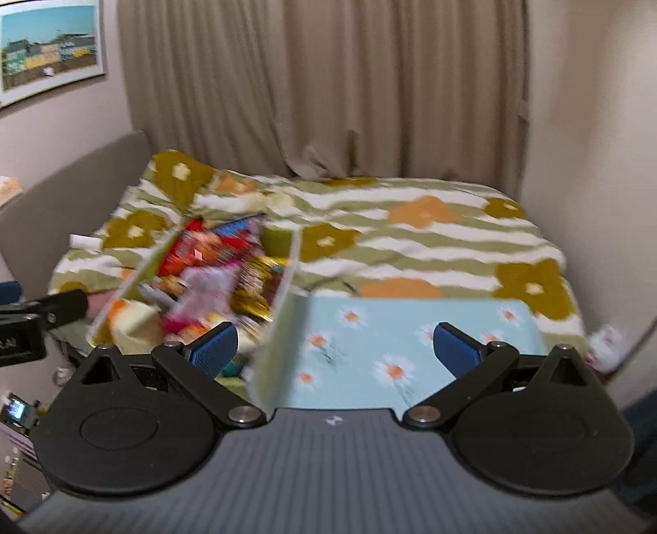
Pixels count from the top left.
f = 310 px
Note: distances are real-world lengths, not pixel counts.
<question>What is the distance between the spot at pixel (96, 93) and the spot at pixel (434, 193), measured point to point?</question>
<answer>1797 mm.</answer>
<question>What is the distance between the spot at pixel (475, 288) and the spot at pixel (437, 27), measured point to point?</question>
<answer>1188 mm.</answer>
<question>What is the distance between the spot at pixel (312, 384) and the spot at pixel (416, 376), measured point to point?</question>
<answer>148 mm.</answer>
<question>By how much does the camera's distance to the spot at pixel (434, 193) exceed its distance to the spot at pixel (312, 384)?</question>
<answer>826 mm.</answer>
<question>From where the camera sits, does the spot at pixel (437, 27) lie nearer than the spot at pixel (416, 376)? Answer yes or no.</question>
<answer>No.</answer>
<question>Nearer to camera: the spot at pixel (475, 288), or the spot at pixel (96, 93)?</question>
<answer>The spot at pixel (475, 288).</answer>
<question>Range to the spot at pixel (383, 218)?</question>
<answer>1129 mm.</answer>
